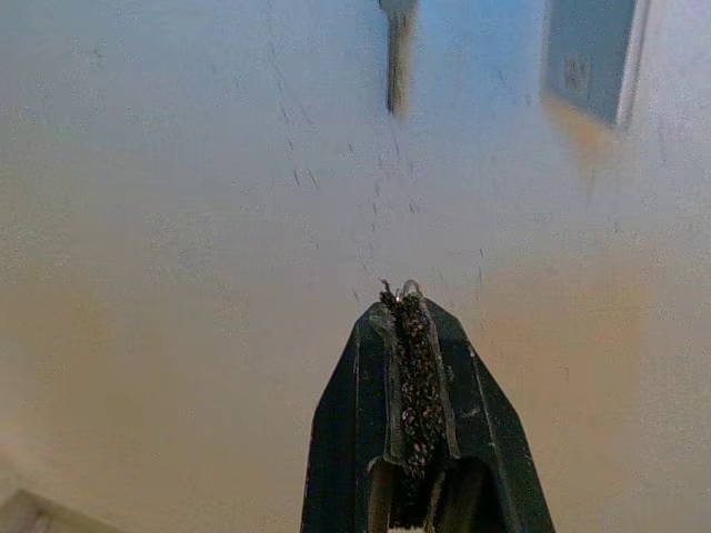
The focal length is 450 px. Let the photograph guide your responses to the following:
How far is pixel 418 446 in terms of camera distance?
70mm

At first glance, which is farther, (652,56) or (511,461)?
(652,56)

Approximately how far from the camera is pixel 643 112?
13.8cm

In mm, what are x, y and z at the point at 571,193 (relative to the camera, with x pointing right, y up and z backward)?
(80, 25, -162)

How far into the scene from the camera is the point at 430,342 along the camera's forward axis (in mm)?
87

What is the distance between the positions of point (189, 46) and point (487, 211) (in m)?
0.141

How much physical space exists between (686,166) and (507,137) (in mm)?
56

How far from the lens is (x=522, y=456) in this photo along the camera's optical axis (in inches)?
2.72

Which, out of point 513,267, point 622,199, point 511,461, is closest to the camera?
point 511,461

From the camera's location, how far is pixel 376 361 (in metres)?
0.083

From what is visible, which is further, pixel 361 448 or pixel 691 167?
pixel 691 167

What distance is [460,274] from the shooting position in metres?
0.200

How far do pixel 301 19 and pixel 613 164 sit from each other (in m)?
0.122

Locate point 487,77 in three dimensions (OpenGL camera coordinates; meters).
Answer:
(0.046, 0.063, -0.151)

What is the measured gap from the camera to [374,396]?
7.6 cm

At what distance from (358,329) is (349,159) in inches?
4.42

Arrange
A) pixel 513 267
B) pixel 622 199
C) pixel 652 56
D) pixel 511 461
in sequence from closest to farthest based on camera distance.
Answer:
pixel 511 461 → pixel 652 56 → pixel 622 199 → pixel 513 267

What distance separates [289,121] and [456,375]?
0.143m

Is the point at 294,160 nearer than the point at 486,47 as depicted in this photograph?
No

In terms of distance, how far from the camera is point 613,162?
0.150 m

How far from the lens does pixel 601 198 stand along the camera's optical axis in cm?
15.9

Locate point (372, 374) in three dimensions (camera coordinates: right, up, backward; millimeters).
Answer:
(4, -20, -80)

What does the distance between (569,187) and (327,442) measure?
134 mm
